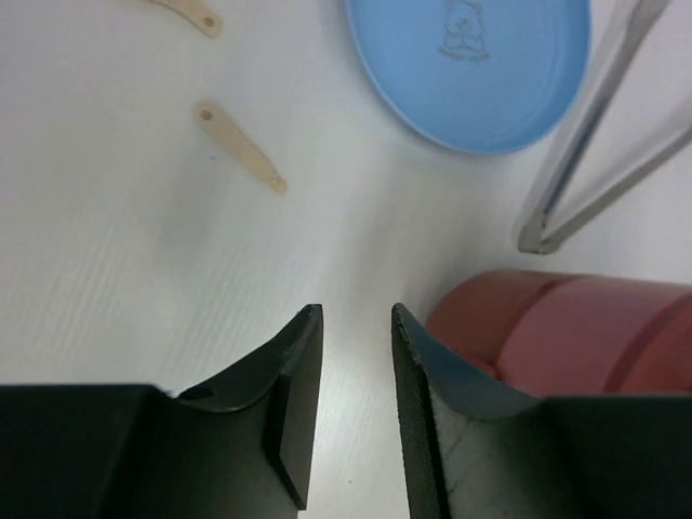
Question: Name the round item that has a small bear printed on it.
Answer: A blue plate

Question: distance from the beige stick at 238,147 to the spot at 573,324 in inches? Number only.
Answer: 8.4

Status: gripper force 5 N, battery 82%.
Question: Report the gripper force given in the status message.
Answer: 5 N

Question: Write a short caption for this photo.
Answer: A gripper hovers over a white surface holding a few household items.

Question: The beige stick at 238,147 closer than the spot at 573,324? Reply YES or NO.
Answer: NO.

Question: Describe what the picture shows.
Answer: Two dark gripper fingers point toward a white surface with a blue plate, two beige stick-like pieces, a V-shaped metal object that looks like tongs, and a reddish rounded object at the right.

